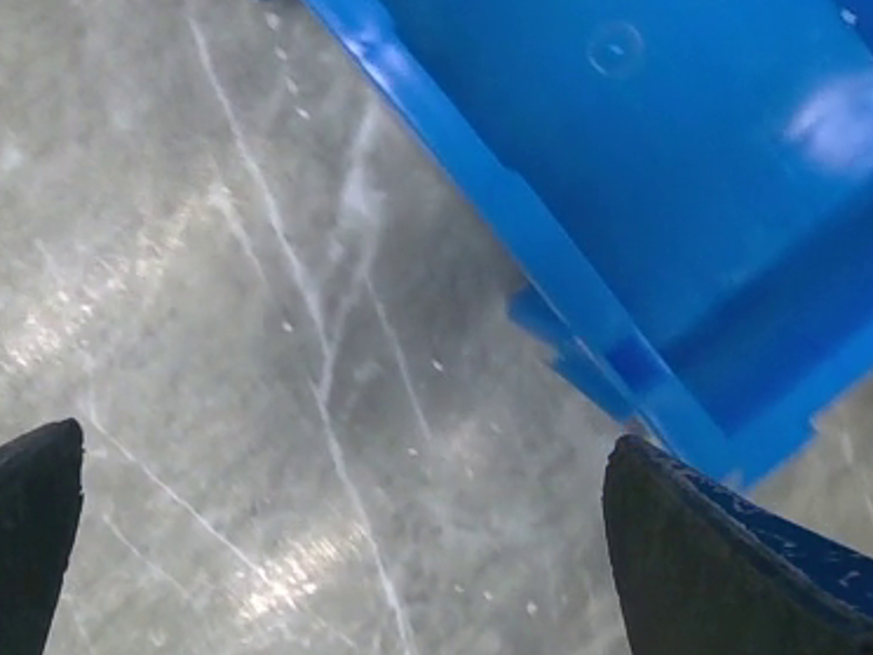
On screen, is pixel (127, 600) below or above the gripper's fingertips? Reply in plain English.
In the photo, pixel (127, 600) is below the gripper's fingertips.
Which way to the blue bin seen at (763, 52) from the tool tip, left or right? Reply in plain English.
In the photo, the blue bin seen at (763, 52) is found to the right of the gripper.
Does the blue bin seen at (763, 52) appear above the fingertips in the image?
Yes.
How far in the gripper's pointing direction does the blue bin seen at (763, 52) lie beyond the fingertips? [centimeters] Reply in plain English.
Measured along the approach axis, the fingertips are short of the blue bin seen at (763, 52) by 17.3 centimeters.
